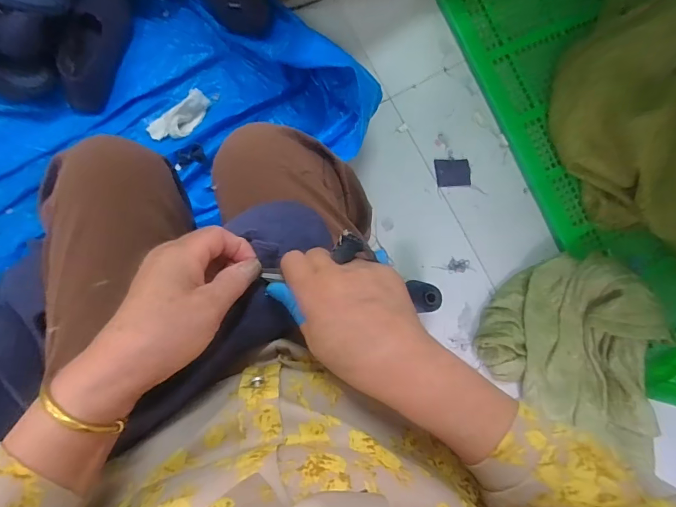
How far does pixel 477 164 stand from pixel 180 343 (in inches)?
33.20

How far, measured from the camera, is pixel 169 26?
2.797 ft

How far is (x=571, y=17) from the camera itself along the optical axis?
975 millimetres

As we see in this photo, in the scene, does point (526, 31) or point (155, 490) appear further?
point (526, 31)

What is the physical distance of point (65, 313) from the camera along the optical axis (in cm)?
34.1

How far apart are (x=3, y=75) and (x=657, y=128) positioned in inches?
47.09

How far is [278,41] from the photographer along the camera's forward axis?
2.669 feet

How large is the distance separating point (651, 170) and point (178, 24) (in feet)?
3.28

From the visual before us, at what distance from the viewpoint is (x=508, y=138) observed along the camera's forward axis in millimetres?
954

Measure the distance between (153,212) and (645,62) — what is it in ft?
3.12

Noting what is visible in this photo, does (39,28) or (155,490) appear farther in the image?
(39,28)

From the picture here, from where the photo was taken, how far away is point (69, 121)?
809 millimetres

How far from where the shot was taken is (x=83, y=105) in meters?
0.81

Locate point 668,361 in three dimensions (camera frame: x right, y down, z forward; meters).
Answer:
(0.728, 0.239, 0.905)

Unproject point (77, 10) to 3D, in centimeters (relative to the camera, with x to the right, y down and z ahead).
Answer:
(-49.4, -46.0, 77.8)

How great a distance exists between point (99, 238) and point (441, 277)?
701 millimetres

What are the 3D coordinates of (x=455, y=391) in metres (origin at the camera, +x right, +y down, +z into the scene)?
(0.074, 0.087, 0.259)

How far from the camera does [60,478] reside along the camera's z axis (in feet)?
0.74

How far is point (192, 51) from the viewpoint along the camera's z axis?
0.86 metres

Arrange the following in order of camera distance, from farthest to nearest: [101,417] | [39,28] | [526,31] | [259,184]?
1. [526,31]
2. [39,28]
3. [259,184]
4. [101,417]

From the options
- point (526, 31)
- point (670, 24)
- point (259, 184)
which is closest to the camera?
point (259, 184)

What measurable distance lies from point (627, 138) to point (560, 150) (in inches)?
5.46

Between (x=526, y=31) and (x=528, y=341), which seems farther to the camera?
(x=526, y=31)
